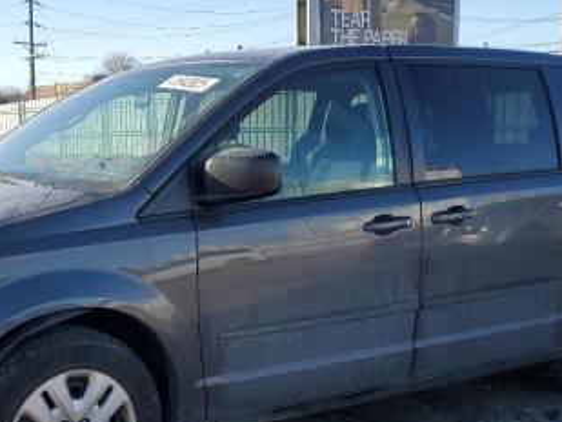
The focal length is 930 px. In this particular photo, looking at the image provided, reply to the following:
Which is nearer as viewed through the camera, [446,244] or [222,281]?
[222,281]

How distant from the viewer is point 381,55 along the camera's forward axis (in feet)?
15.2

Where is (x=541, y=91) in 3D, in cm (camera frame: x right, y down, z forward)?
(140, -64, 534)

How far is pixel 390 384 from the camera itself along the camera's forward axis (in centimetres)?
443

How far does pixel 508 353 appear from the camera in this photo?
4.99m

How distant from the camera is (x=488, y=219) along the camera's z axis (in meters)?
4.75

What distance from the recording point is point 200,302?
12.2 feet

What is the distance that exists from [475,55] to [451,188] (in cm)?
86

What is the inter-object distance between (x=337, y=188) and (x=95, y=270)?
50.9 inches

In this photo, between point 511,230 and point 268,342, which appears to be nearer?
point 268,342

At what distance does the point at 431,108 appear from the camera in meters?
4.71

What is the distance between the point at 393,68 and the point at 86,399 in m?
2.25

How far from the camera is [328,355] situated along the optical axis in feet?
13.6

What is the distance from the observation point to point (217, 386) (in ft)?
12.4

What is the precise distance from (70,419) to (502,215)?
250 centimetres

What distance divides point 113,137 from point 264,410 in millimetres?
1385

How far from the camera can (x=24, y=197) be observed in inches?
142

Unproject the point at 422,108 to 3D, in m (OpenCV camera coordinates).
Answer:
(0.68, -0.49, 4.67)

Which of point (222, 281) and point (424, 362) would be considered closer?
point (222, 281)

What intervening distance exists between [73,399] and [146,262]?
588 millimetres

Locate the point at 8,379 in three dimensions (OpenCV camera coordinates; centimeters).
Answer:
(-96, 59, 319)
